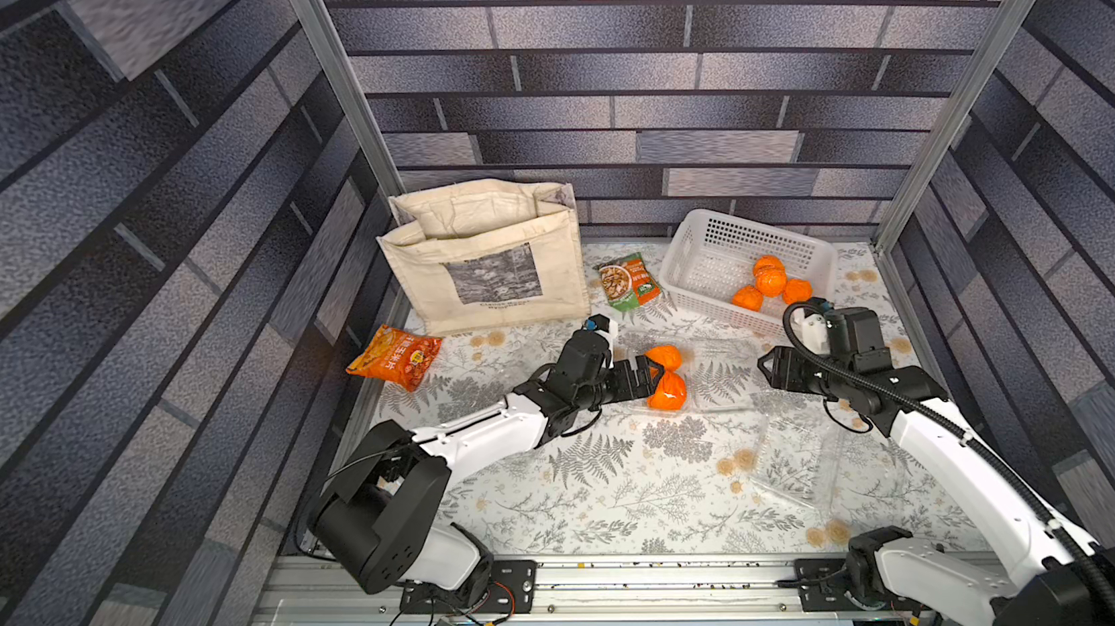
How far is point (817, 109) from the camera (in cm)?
100.9
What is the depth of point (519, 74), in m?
0.950
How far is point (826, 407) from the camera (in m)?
0.712
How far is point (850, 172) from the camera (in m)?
1.132
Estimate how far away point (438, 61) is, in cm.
92.4
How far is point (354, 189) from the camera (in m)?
0.995
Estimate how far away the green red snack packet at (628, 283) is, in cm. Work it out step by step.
Opposite edges: (616, 259), (640, 307)
Real span ≈ 13.1 cm
Span in pixels = sqrt((640 - 616)^2 + (307 - 259)^2) = 54 px
Focal length ≈ 490 px
Depth = focal length * real span / span in pixels = 490 * 13.1 / 54 = 118.9 cm
